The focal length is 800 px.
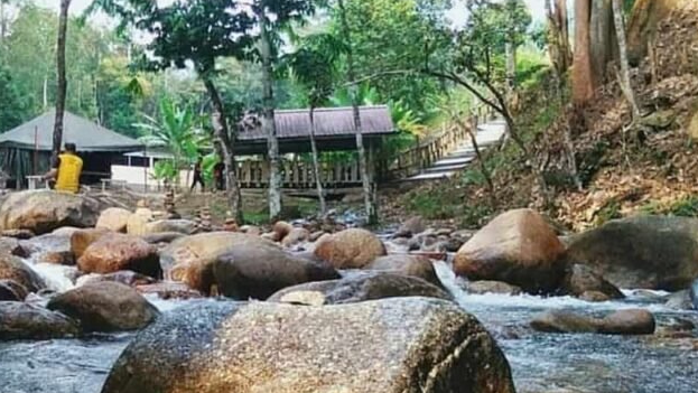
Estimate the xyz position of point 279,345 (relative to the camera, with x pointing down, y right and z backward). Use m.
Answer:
(0.59, -0.28, -3.14)

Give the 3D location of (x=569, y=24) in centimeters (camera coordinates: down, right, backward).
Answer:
(-398, 504, -1901)

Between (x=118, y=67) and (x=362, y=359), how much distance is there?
132 feet

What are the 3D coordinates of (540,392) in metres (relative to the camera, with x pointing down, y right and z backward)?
(0.97, 0.94, -4.11)

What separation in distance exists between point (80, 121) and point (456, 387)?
25.6m

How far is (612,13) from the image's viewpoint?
46.3ft

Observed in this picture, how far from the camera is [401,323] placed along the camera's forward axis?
3092mm

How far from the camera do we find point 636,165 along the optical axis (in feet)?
39.7

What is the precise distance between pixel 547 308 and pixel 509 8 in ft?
22.9

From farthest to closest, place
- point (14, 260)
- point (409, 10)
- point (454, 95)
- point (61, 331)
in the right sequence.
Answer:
point (454, 95) → point (409, 10) → point (14, 260) → point (61, 331)

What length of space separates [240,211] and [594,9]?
7584 mm

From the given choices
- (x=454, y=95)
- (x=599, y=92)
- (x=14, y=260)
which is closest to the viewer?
(x=14, y=260)

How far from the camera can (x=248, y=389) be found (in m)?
3.03

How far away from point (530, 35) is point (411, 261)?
6987 mm

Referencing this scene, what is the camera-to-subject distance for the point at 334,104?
22813 millimetres

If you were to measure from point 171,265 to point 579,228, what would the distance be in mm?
6258

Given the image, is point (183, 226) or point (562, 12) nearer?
point (183, 226)

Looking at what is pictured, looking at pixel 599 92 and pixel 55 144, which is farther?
pixel 55 144

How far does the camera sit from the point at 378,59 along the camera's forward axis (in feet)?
48.7

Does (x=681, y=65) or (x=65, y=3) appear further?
(x=65, y=3)

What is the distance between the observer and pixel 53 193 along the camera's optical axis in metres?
10.9

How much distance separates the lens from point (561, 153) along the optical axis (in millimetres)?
13513

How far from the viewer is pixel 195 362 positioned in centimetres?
317
